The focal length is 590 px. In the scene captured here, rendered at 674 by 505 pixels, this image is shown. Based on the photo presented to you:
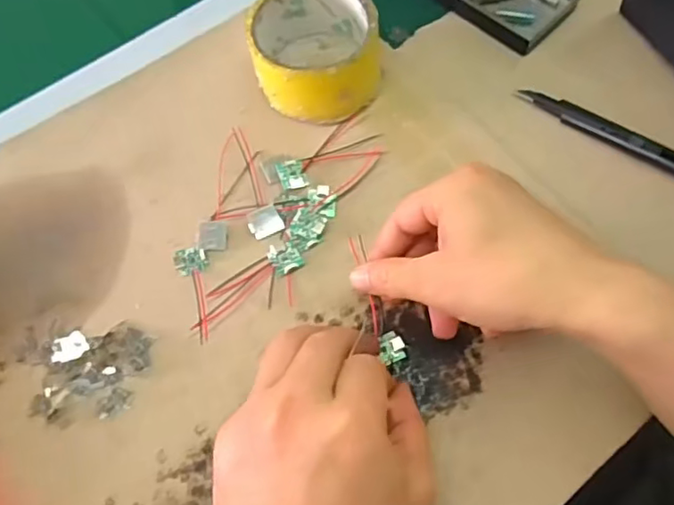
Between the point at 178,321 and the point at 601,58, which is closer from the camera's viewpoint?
the point at 178,321

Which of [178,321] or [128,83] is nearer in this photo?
[178,321]

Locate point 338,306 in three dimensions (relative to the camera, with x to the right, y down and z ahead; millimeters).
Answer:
(2, 34, 358)

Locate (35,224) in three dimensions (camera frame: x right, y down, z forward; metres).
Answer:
(-0.194, -0.016, 0.407)

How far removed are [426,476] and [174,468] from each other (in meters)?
0.139

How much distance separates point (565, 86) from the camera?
1.349 feet

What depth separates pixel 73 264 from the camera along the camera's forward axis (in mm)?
392

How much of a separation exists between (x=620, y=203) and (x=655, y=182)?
0.085 ft

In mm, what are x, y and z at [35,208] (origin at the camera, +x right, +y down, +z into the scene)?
(-197, -27, 415)

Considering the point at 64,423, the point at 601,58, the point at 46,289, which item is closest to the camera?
the point at 64,423

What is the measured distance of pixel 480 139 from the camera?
0.402 meters

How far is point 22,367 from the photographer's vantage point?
358 millimetres

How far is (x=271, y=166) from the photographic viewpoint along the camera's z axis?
40.3 centimetres

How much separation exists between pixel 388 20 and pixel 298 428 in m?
0.345

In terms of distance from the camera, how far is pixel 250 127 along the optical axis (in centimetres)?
42.4

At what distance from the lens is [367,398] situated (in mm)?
251

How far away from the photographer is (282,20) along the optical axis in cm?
43.8

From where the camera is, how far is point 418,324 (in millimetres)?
347

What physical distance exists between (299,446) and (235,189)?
20.3 cm

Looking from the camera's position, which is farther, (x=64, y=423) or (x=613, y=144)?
(x=613, y=144)

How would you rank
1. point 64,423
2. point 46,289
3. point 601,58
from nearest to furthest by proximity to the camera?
point 64,423
point 46,289
point 601,58

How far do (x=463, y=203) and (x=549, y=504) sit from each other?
0.531 feet

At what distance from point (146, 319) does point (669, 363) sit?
28.7cm
